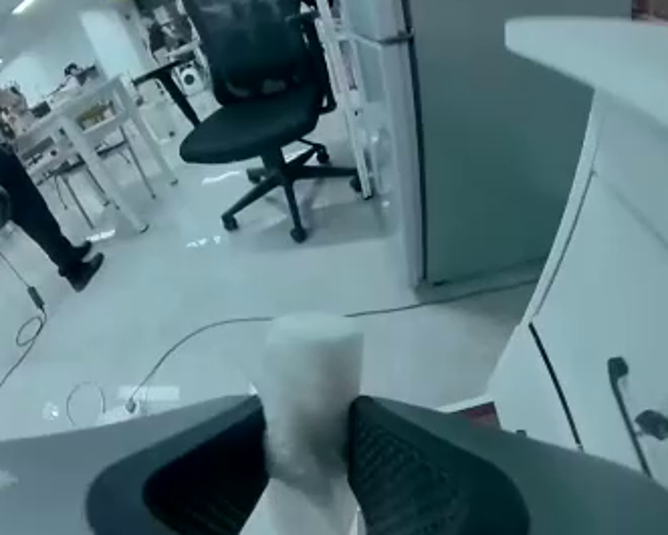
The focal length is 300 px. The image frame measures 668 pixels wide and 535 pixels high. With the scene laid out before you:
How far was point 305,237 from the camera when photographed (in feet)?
3.877

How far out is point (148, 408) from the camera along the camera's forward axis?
2.688ft

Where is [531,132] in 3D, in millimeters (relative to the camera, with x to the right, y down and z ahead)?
(412, -273, 536)

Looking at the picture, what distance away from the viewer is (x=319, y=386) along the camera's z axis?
0.098 meters

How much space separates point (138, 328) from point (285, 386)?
1.230m

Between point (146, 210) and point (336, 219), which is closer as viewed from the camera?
point (336, 219)

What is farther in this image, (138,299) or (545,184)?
(138,299)

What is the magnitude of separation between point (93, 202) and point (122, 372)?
1.817 meters

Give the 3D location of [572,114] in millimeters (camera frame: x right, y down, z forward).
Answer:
(505, -312, 506)

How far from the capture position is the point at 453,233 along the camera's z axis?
726mm

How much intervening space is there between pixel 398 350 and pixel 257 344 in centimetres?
42.6

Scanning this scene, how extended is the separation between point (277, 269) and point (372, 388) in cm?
55.6

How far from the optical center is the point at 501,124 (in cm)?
52.2

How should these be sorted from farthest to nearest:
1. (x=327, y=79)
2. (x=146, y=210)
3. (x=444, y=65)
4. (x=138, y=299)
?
(x=146, y=210), (x=138, y=299), (x=327, y=79), (x=444, y=65)

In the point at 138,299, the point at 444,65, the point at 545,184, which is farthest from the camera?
the point at 138,299

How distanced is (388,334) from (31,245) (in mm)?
2909

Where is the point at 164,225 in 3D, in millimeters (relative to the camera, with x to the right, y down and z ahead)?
(-932, -228, 1517)

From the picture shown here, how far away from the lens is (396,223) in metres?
0.797

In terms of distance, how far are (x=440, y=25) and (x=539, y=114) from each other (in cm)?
27.9

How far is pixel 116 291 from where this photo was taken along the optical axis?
1230 millimetres

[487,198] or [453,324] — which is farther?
[453,324]

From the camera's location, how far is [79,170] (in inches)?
53.29

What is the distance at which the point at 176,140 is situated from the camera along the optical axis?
259.7 cm
